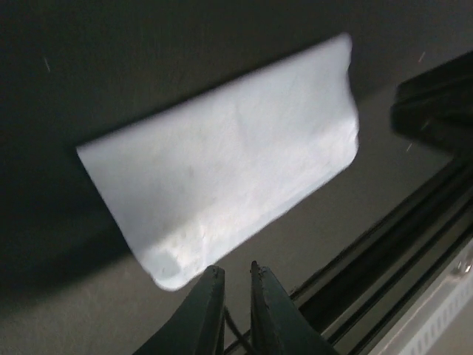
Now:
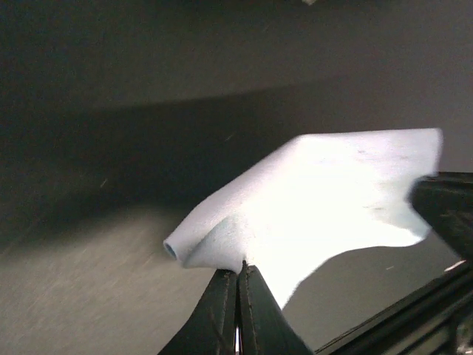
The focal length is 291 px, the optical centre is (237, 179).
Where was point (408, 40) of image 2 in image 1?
out of view
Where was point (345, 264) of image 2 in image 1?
[362, 151]
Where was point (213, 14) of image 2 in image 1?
out of view
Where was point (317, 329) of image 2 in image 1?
[346, 227]
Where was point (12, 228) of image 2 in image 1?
out of view
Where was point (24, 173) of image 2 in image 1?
out of view
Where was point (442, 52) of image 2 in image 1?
out of view
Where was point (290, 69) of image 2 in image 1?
out of view
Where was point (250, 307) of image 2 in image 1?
on the gripper
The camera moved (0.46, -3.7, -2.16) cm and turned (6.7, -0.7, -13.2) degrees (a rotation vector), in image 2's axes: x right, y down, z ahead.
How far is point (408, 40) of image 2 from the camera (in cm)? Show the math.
In image 1: out of view, so can't triangulate
Estimated depth ≈ 18.5 cm
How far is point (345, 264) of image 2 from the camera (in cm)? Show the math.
In image 1: (362, 151)
Lens distortion: small
With the camera's turn undone = (362, 151) rotated by (-6.7, 0.7, 13.2) degrees = (366, 215)
Disparity in y = 215 - 264 = -49 px
Pixels from centre = 215 - 179 = 36 px
Depth = (focal length * move down - pixels from centre * move ahead) / disparity = (291 * (-3.7) - 36 * (-2.16)) / (-49) = (-1076.7 - (-77.76)) / (-49) = -998.94 / (-49) = 20.4 cm
